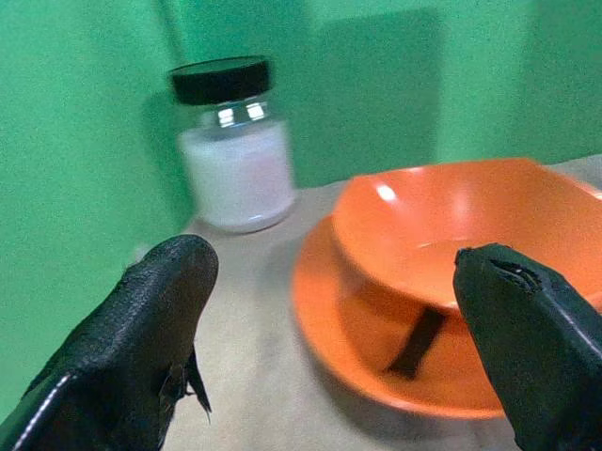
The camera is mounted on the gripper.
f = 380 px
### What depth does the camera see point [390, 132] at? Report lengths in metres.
0.426 meters.

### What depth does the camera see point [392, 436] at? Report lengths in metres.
0.194 meters.

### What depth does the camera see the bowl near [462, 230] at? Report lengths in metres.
0.320 meters.

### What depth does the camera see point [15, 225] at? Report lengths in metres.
0.218 meters.

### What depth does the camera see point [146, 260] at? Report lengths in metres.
0.079 meters.

